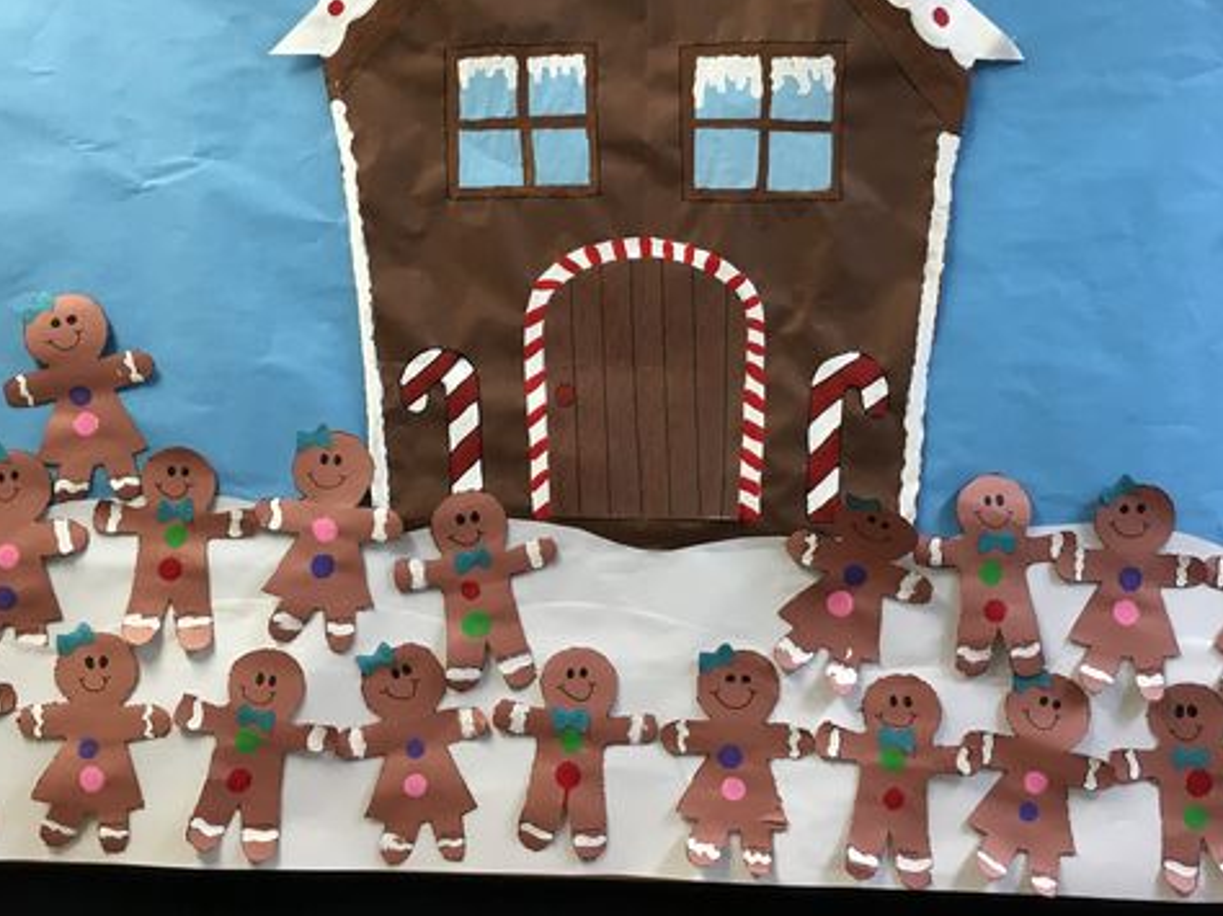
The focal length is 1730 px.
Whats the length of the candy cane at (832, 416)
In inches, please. around 6.5 in
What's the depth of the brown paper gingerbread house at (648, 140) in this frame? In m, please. around 1.655 m
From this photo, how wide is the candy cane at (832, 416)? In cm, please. around 6.4 cm
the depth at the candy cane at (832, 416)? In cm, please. around 165.9 cm
